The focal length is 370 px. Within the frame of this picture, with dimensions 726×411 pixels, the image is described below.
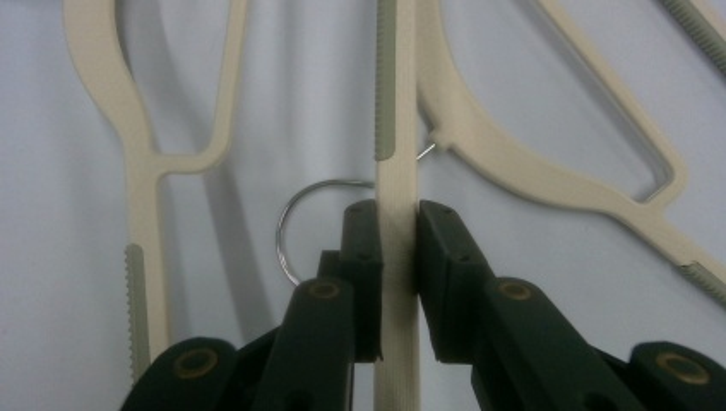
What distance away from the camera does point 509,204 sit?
0.498 ft

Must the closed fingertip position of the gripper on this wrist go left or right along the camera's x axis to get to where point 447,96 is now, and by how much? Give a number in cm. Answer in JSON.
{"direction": "right", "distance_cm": 2.6}

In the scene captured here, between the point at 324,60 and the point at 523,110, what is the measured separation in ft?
0.28

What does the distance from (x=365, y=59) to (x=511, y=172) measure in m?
0.07

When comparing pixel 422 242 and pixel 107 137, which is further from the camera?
pixel 107 137

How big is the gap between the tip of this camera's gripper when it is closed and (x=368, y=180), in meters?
0.04

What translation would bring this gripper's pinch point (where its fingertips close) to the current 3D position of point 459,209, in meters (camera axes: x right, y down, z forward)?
(0.030, -0.005, 0.038)

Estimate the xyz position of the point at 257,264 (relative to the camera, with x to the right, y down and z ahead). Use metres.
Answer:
(-0.041, 0.023, 0.146)

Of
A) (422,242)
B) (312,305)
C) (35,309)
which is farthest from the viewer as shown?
(35,309)

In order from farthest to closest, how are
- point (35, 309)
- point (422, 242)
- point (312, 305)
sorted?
point (35, 309), point (422, 242), point (312, 305)

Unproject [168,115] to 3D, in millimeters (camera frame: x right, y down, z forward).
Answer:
(-78, -36, 149)

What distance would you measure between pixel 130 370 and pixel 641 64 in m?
0.24

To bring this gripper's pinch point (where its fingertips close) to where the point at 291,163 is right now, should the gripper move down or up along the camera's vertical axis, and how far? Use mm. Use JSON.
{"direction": "up", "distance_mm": 23}

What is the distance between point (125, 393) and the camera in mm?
140

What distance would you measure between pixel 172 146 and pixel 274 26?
64mm

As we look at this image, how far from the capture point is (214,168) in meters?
0.15

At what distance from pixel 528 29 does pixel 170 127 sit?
15.4 cm

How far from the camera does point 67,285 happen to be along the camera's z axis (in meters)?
0.14

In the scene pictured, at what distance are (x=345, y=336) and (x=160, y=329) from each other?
0.346 ft

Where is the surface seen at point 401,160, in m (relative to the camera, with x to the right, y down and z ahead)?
(0.010, -0.012, 0.094)

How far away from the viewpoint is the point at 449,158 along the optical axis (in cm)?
15.2

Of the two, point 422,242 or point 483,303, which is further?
point 422,242

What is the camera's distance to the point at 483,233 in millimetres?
151

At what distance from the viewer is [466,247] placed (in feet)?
0.25

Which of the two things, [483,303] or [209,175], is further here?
[209,175]

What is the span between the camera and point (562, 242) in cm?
15.2

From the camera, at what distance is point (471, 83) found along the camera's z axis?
0.510 ft
